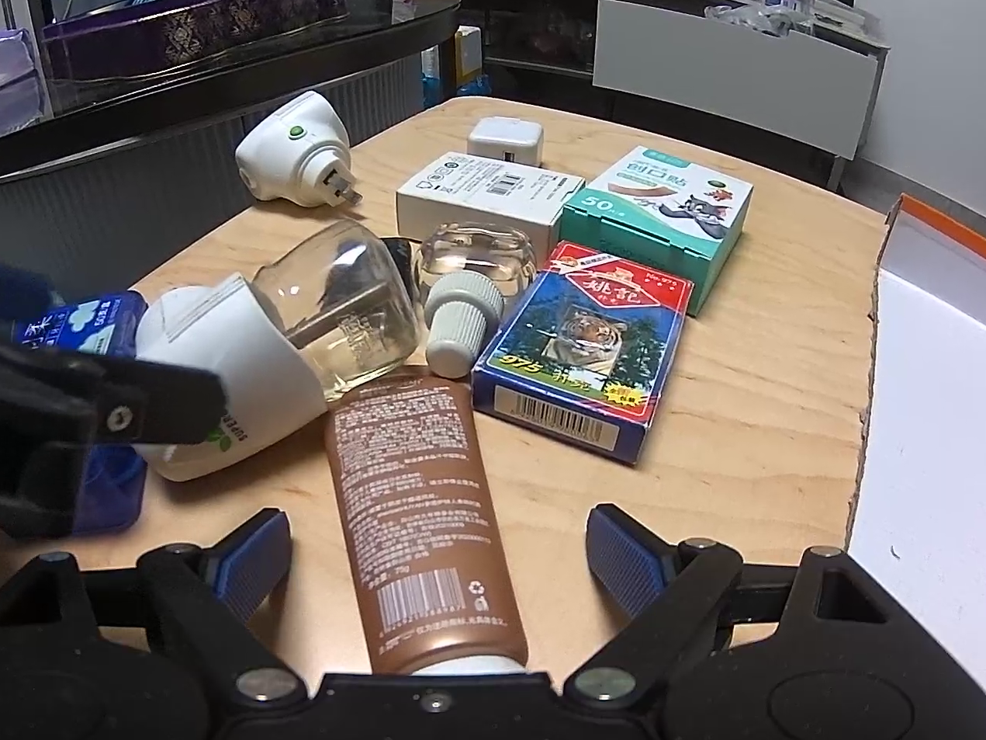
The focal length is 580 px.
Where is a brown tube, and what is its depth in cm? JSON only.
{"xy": [423, 517], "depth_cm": 13.5}
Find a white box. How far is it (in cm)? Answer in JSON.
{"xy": [478, 197], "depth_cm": 25.3}
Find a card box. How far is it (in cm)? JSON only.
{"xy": [579, 353], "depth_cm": 18.8}
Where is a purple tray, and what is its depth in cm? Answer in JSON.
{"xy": [198, 19], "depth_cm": 34.9}
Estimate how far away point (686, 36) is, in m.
0.95
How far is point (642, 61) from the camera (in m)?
1.04
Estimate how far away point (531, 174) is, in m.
0.27
